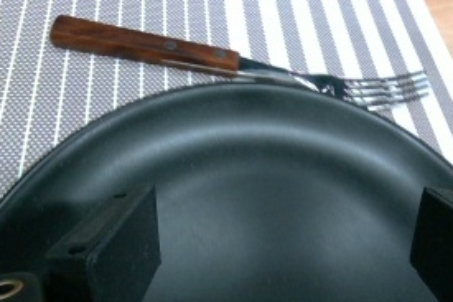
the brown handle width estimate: 0.5 inches.
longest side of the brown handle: 3.9 inches.
